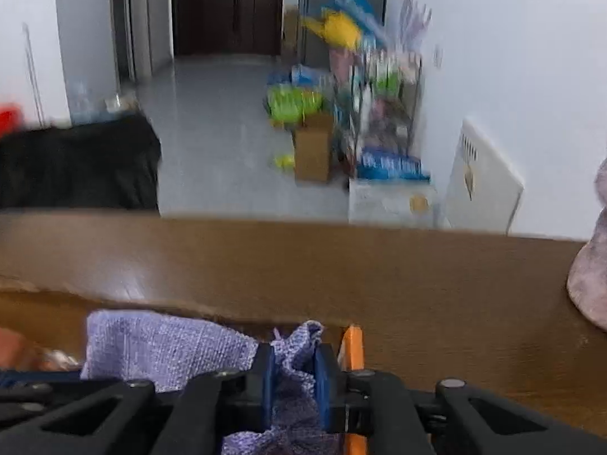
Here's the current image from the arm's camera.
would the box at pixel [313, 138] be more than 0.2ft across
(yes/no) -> Yes.
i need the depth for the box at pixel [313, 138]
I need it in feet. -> Roughly 5.9ft.
